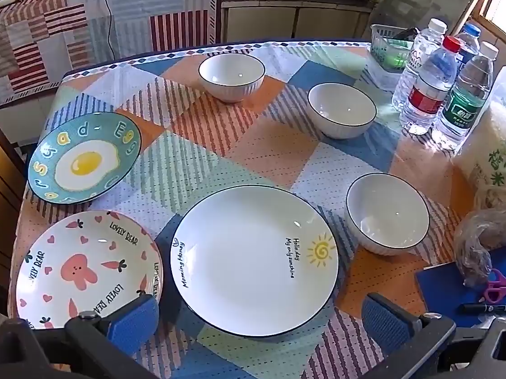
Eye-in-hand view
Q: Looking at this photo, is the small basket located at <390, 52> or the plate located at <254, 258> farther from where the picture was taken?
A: The small basket is more distant.
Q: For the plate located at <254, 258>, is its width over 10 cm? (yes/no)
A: yes
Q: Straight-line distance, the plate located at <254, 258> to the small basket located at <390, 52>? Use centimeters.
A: 51 cm or so.
